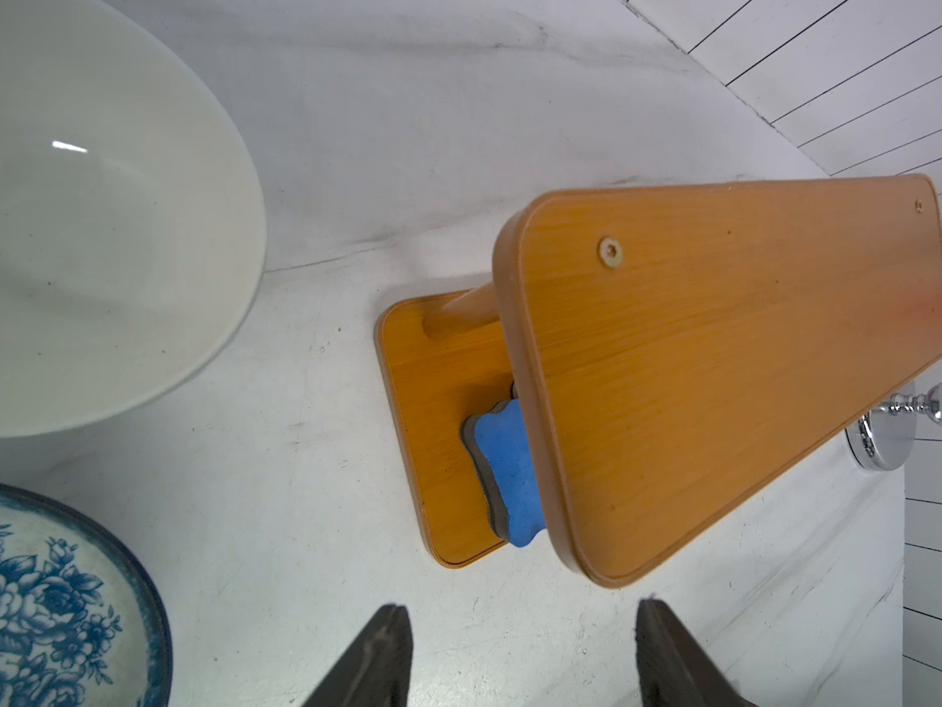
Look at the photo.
* **sideways alignment to the plain white bowl at (73, 214):** left by 16.6 centimeters
* **Image-frame vertical shift to point the gripper at the plain white bowl at (73, 214):** up
* **the blue floral bowl at (27, 656) left/right of gripper:** left
* **up/down move to align with the blue floral bowl at (27, 656) (tool frame):** down by 5.8 centimeters
* **tool tip to the blue eraser:** 12.8 centimeters
